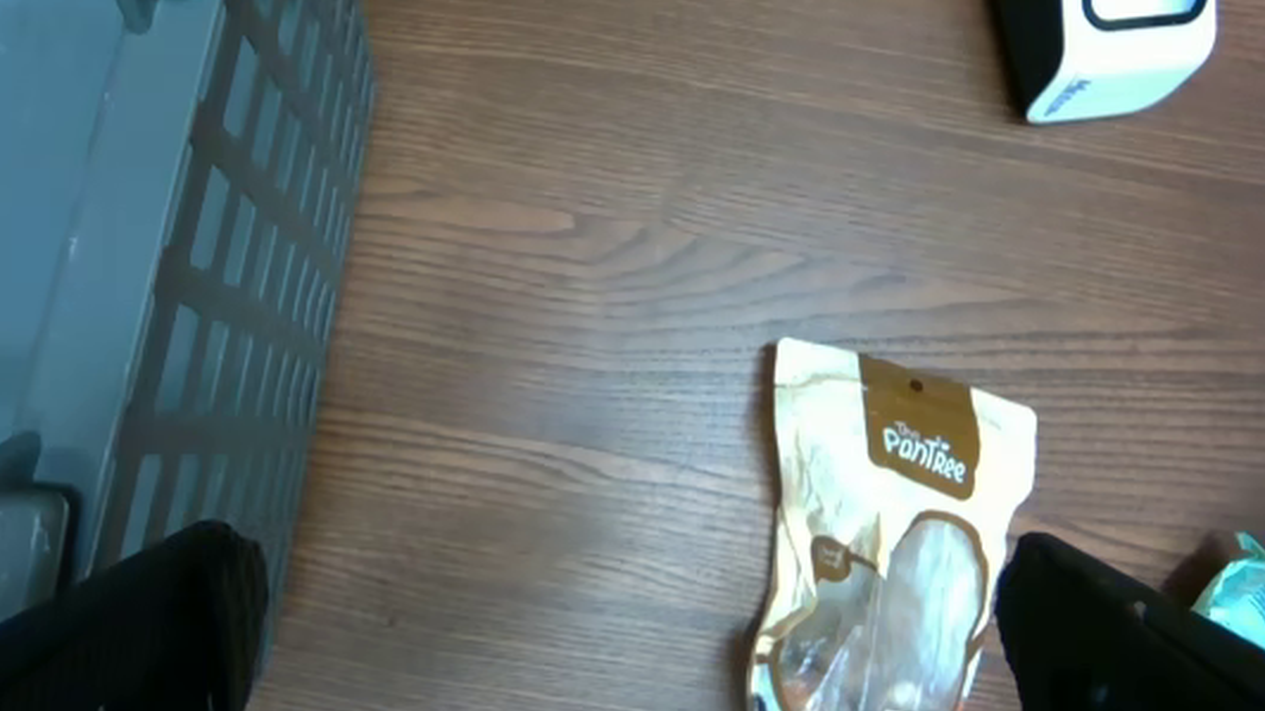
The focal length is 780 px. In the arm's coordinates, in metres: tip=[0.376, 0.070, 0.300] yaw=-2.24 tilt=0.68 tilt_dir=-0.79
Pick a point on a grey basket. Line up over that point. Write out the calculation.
Grey basket: at (122, 353)
Spot straight below the gripper: (559, 492)
Offset right in the picture: about -0.090 m
Offset up in the picture: about 0.032 m
Picture right, in the arm's axes = (cos(yaw), sin(yaw)) = (cos(-2.24), sin(-2.24)) = (-0.620, -0.784)
Picture up, in the arm's axes = (-sin(yaw), cos(yaw)) = (0.784, -0.620)
Move = offset right * picture right + offset up * picture up = -0.090 * (-0.620, -0.784) + 0.032 * (0.784, -0.620) = (0.081, 0.051) m
Target = tip + move = (0.376, 0.070) + (0.081, 0.051) = (0.457, 0.121) m
Distance to move = sqrt(0.081^2 + 0.051^2) = 0.096 m
Already lined up (within 0.02 m)? 0.096 >= 0.02, so no
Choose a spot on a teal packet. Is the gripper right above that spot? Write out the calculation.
Teal packet: at (1251, 600)
Spot straight below the gripper: (559, 492)
Offset right in the picture: about 0.346 m
Offset up in the picture: about -0.049 m
Picture right, in the arm's axes = (cos(yaw), sin(yaw)) = (cos(-2.24), sin(-2.24)) = (-0.620, -0.784)
Picture up, in the arm's axes = (-sin(yaw), cos(yaw)) = (0.784, -0.620)
Move = offset right * picture right + offset up * picture up = 0.346 * (-0.620, -0.784) + (-0.049) * (0.784, -0.620) = (-0.253, -0.241) m
Target = tip + move = (0.376, 0.070) + (-0.253, -0.241) = (0.123, -0.171) m
Distance to move = sqrt((-0.253)^2 + (-0.241)^2) = 0.349 m
Lined up (within 0.02 m)? 0.349 >= 0.02, so no
